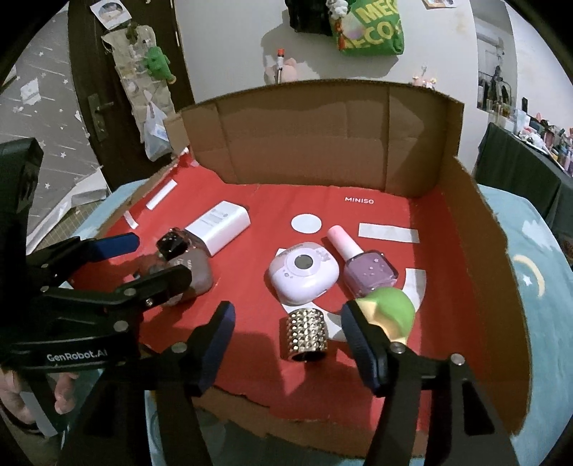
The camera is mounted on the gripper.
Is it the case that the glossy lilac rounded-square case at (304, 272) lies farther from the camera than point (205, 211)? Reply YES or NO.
NO
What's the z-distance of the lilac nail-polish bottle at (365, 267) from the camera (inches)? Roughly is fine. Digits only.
6
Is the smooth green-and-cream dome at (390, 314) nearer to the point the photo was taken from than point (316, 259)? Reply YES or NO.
YES
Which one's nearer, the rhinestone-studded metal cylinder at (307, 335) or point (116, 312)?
point (116, 312)
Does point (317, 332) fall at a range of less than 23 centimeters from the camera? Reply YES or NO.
YES
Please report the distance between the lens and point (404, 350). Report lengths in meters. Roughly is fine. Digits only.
0.07
